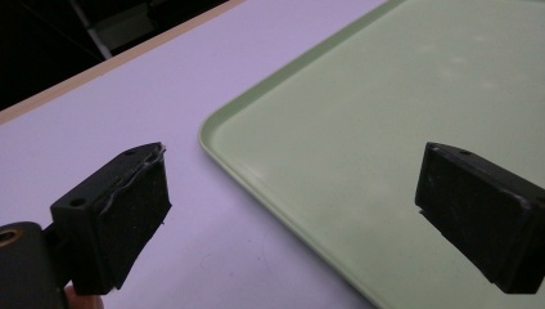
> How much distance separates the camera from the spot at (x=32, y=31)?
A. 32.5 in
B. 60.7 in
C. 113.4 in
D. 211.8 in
B
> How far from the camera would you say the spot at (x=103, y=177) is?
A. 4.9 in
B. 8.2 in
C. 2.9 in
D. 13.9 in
C
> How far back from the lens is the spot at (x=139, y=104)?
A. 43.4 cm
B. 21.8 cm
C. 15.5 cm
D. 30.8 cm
D
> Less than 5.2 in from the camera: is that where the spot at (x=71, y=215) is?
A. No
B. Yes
B
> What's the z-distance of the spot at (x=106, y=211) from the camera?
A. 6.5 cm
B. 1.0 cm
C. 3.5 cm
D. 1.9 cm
A
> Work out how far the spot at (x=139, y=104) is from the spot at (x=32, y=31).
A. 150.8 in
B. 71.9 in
B
